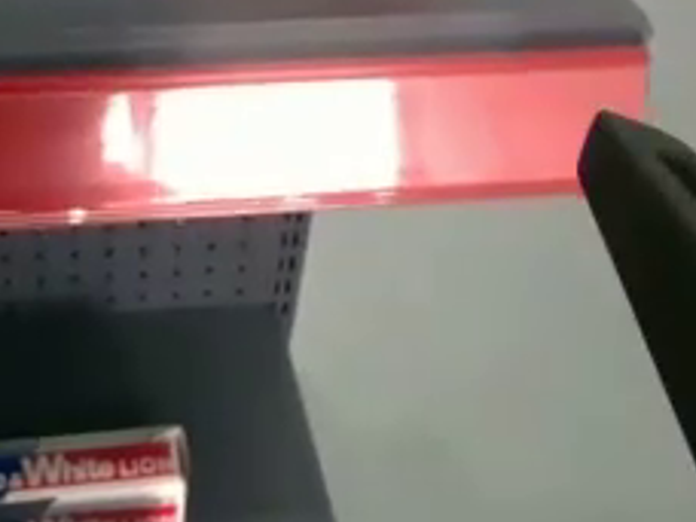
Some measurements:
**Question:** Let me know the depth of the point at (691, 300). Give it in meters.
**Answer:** Roughly 0.113 meters.

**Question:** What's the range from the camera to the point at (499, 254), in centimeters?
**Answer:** Roughly 160.2 centimeters.

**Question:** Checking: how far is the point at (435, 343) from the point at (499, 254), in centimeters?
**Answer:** Roughly 19.8 centimeters.

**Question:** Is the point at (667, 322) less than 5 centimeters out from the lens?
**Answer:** No.

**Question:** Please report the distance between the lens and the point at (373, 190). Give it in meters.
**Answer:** Roughly 0.285 meters.

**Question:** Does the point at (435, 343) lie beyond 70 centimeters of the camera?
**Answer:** Yes.

